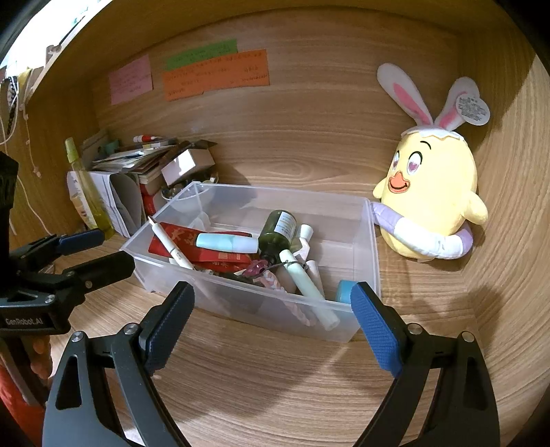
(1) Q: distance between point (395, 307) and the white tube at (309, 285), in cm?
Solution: About 11.0 centimeters apart.
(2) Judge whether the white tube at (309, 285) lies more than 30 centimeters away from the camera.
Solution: No.
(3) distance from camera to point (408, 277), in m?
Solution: Maybe 0.231 meters.
